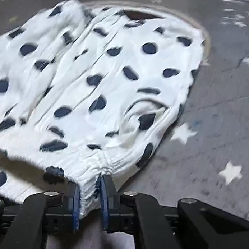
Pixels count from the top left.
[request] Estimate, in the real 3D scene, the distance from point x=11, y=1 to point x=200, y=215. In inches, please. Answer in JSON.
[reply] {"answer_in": 25.5}
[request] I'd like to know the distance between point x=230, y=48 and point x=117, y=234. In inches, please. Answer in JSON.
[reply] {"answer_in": 12.3}
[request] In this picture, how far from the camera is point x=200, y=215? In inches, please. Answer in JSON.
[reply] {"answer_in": 3.2}
